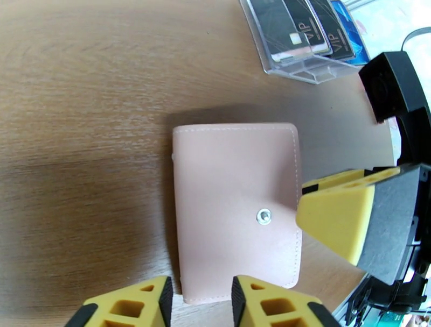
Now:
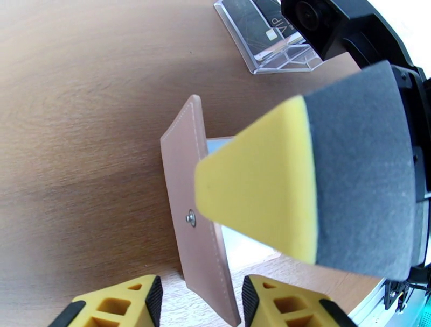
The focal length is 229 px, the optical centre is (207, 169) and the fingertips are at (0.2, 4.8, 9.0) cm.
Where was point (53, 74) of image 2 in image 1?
[44, 21]
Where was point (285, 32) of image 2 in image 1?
[311, 40]
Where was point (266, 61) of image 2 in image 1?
[284, 64]
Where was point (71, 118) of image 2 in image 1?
[55, 78]
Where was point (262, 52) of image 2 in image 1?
[281, 54]
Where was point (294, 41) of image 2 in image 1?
[319, 51]
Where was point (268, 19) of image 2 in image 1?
[295, 22]
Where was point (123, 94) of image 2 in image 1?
[125, 61]
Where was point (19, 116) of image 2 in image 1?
out of view
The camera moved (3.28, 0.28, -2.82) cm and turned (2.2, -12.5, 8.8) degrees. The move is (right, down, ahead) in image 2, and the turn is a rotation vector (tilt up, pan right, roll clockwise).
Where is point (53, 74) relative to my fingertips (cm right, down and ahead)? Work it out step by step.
Match in image 1: (44, 21)
Lens distortion: too large to triangulate
Depth ≈ 14.3 cm
Right of the camera ≈ -13.0 cm
Down from the camera ≈ -8.0 cm
Offset = (right, down, depth) − fingertips = (-13.0, -8.0, 14.3) − (0.2, 4.8, 9.0) = (-13.2, -12.8, 5.3) cm
If I closed now, would that point be between the fingertips? no
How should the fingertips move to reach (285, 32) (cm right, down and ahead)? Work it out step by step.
Match in image 1: (311, 40)
Lens distortion: small
Without the rotation = (311, 40) rotated by (-2.2, 12.5, -8.8) degrees = (351, 17)
Parallax in x = 351 − 285 = 66 px
Pixels from centre = 351 − 207 = 144 px
Depth = (focal length × move right − pixels from centre × move ahead) ÷ parallax = (229 × 3.28 − 144 × (-2.82)) ÷ 66 = (751.12 − (-406.08)) ÷ 66 = 1157.2 ÷ 66 = 17.5 cm
Right of the camera ≈ 7.5 cm
Down from the camera ≈ -12.9 cm
Offset = (right, down, depth) − fingertips = (7.5, -12.9, 17.5) − (0.2, 4.8, 9.0) = (7.3, -17.7, 8.5) cm
If I closed now, would that point be between the fingertips? no
